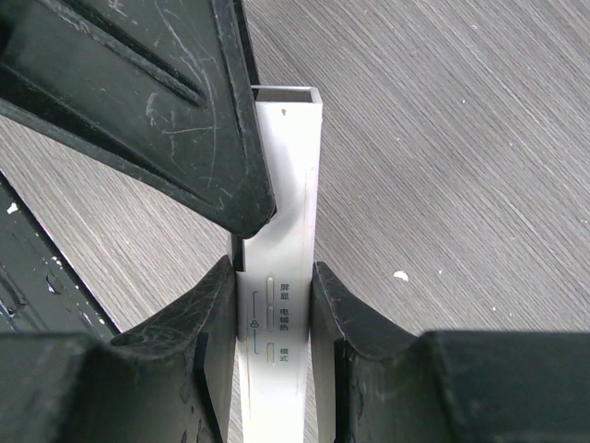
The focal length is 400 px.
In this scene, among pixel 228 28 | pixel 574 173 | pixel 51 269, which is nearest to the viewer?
pixel 228 28

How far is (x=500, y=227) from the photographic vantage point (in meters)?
0.283

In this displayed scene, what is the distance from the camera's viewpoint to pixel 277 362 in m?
0.135

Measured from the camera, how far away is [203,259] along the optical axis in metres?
0.295

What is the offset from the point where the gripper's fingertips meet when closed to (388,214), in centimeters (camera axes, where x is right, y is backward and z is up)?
(7.5, -13.8, 2.2)

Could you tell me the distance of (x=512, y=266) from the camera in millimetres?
282

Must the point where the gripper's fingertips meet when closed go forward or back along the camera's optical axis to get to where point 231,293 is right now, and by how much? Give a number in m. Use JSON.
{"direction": "back", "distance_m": 0.036}

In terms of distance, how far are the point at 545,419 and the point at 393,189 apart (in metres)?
0.264

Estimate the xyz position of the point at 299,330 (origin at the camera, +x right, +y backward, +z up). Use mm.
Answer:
(1, -129, -35)

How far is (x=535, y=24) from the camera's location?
0.284 m

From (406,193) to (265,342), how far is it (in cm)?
18.9

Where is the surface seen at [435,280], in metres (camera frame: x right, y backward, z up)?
(0.099, -0.285, -0.041)

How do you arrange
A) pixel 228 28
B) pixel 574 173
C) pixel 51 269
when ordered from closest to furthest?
pixel 228 28 → pixel 574 173 → pixel 51 269

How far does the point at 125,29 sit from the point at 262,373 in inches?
4.36

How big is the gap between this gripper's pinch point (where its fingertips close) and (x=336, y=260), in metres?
0.145

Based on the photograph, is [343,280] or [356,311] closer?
[356,311]

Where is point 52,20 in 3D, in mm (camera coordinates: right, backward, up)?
(-51, -82, 42)

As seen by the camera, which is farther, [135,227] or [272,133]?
[135,227]

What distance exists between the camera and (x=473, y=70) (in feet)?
0.937

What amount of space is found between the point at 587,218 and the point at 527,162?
55 millimetres

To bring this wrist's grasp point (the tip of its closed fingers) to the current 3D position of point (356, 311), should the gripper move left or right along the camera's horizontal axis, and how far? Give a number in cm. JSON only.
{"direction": "right", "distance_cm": 2.2}

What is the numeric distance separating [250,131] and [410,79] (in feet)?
0.748

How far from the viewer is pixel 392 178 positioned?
0.288 m

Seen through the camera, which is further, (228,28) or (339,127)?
(339,127)

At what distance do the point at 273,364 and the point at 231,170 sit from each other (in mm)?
72

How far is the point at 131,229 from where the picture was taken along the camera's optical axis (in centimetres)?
29.9

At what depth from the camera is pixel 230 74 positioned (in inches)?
3.54
